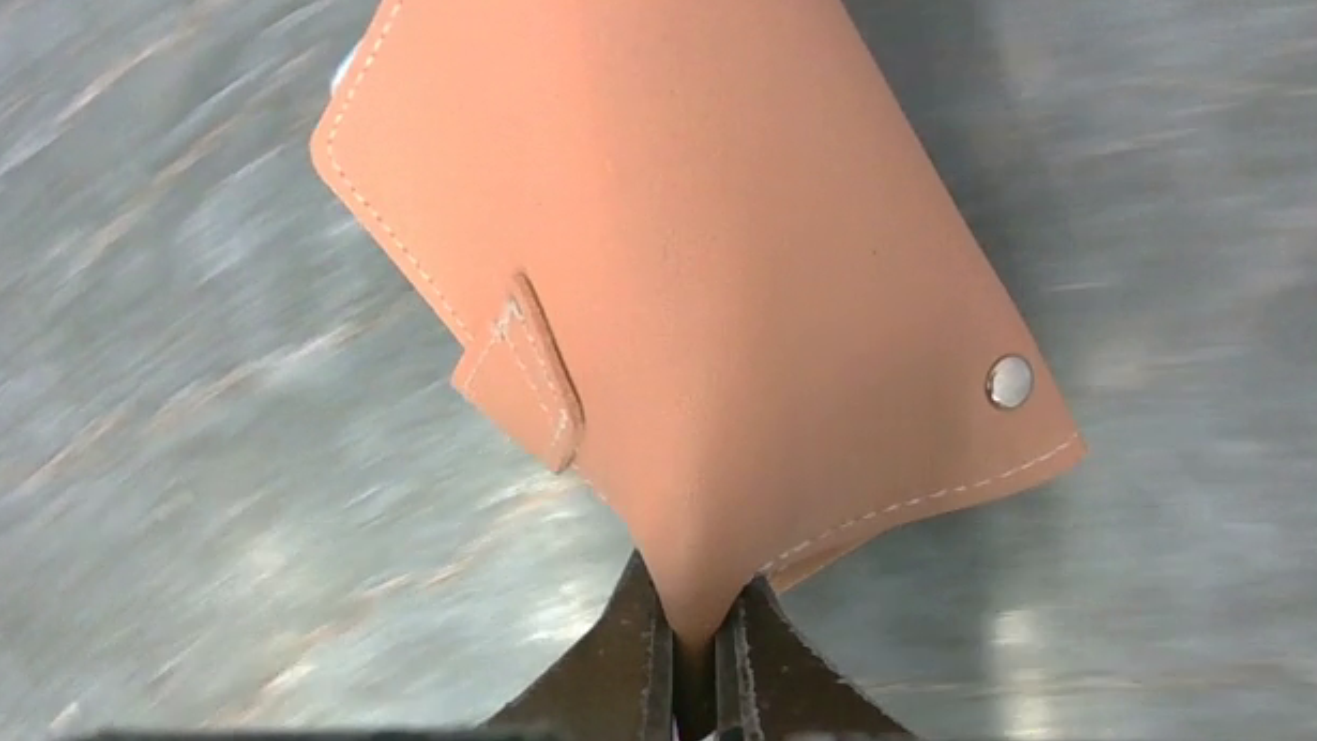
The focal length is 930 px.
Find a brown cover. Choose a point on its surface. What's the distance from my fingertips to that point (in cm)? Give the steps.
Where the fingertips would meet: pixel (698, 561), depth ≈ 15.0 cm
Brown cover: pixel (622, 155), depth ≈ 11.0 cm
Ahead = object depth - fingertip depth = 11.0 - 15.0 = -4.0 cm
Right of the fingertips ≈ -0.9 cm
Down from the fingertips ≈ -5.3 cm
Straight-line distance = √(ahead² + right² + down²) = √((-4.0)² + (-0.9)² + (-5.3)²) = 6.7 cm
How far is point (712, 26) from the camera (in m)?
0.104
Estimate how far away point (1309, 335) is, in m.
0.133
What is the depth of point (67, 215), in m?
0.175
